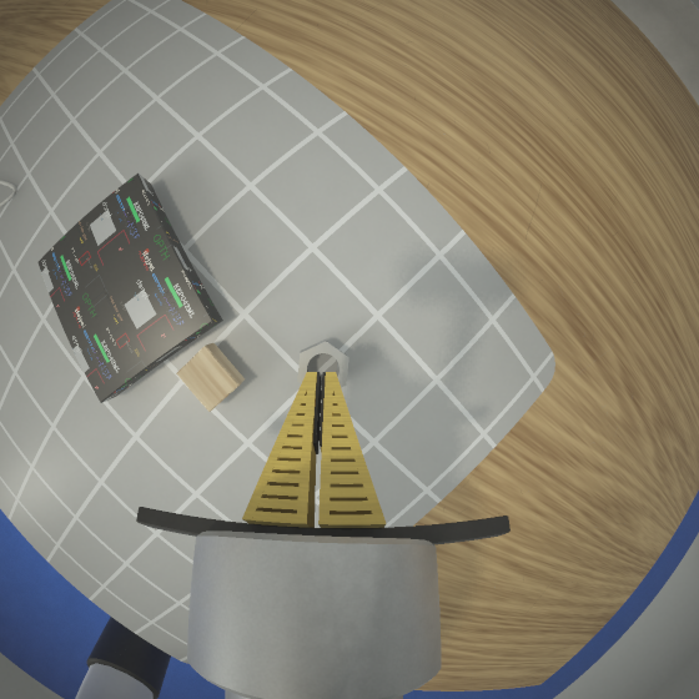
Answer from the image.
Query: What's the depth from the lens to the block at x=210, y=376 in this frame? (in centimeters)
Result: 16.2 centimeters
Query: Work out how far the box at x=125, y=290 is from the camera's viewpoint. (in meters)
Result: 0.149 meters
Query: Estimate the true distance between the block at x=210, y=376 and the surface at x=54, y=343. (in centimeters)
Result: 12.6 centimeters
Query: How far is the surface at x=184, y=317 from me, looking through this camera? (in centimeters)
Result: 15.5 centimeters
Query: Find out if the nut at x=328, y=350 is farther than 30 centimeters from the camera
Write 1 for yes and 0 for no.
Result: 0
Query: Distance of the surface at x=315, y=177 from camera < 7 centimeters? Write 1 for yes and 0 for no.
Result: 0
